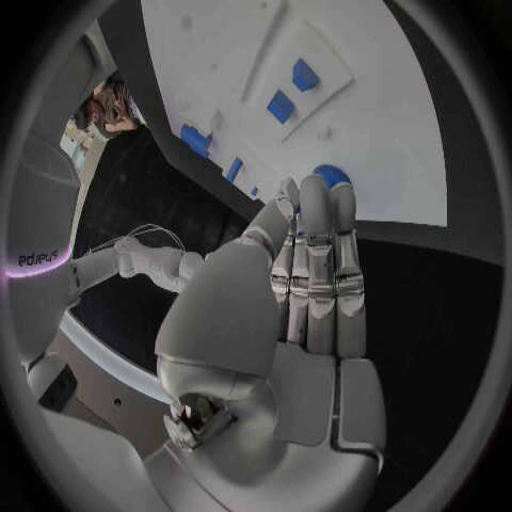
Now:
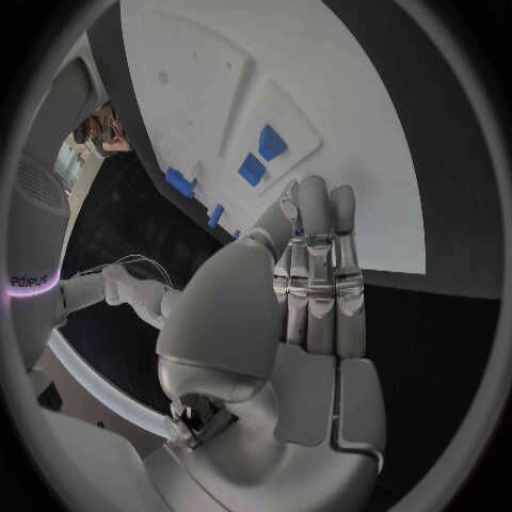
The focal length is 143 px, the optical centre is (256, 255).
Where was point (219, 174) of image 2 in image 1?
[240, 122]
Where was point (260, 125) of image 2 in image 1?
[293, 60]
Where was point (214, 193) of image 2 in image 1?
[233, 145]
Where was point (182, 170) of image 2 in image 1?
[198, 124]
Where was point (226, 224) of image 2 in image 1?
[244, 181]
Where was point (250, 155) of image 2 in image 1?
[278, 92]
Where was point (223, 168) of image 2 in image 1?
[245, 114]
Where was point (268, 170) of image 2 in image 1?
[296, 108]
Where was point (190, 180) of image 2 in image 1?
[206, 135]
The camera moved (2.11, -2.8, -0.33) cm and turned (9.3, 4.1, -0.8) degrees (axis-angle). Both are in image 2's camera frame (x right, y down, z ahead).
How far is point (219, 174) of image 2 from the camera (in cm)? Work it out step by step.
In image 1: (240, 122)
Lens distortion: too large to triangulate
Depth ≈ 19.8 cm
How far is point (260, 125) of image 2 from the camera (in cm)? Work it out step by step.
In image 1: (293, 60)
Lens distortion: too large to triangulate
Depth ≈ 9.7 cm
